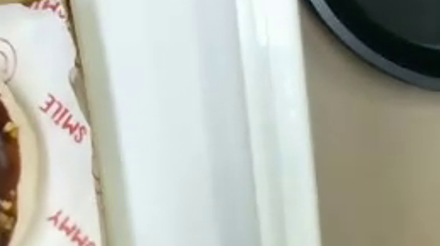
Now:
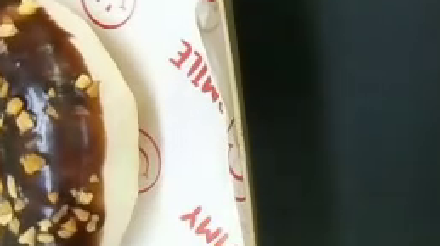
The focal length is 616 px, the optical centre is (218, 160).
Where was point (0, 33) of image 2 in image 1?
moved
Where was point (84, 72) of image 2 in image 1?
moved
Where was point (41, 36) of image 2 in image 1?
moved
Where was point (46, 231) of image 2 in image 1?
moved
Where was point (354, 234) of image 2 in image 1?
out of view
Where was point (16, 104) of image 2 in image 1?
moved
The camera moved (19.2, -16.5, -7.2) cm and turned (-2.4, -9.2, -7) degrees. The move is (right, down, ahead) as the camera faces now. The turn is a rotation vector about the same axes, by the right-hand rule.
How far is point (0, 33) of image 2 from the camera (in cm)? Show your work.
Match in image 1: it moved, so can't triangulate
Depth by eye ≈ 12.3 cm
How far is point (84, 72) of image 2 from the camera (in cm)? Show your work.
Match in image 1: it moved, so can't triangulate
Depth by eye ≈ 12.7 cm
